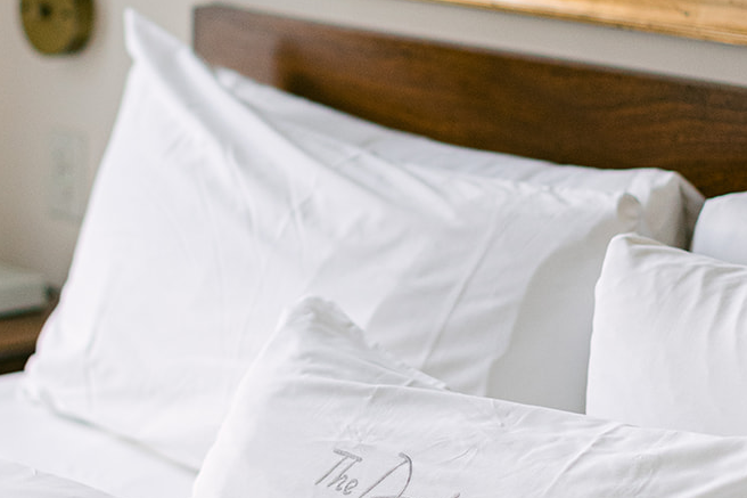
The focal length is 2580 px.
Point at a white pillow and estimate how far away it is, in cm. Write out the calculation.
Position in the image: (288, 239)
Opposite edges: (75, 255), (599, 267)
Size in the image = √((599 - 75)² + (267 - 255)²) = 524 px
Physical size ≈ 54.6 cm
Depth = focal length × physical size / size in the image = 2580 × 54.6 / 524 = 268.8 cm
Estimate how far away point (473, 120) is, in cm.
276.5
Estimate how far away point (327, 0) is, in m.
2.965
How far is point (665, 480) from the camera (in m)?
2.116
